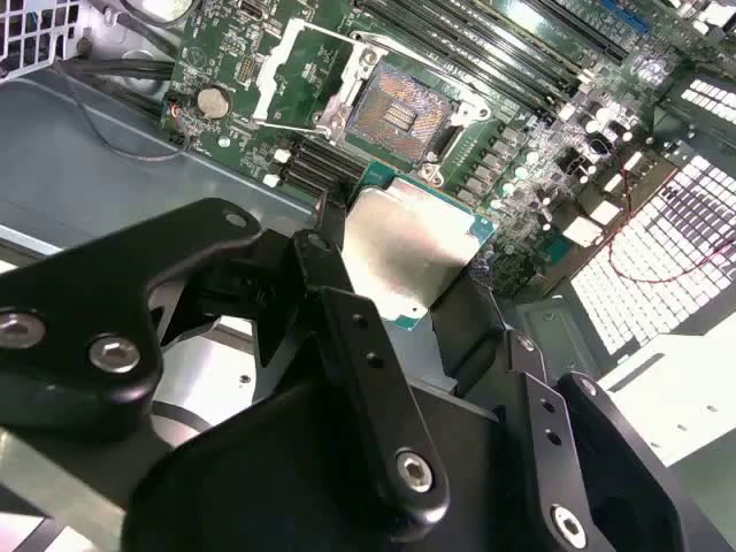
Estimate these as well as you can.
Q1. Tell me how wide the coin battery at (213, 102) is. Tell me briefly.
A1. 22 mm or so.

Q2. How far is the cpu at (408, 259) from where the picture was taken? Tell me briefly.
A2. The cpu at (408, 259) sits about 153 mm away.

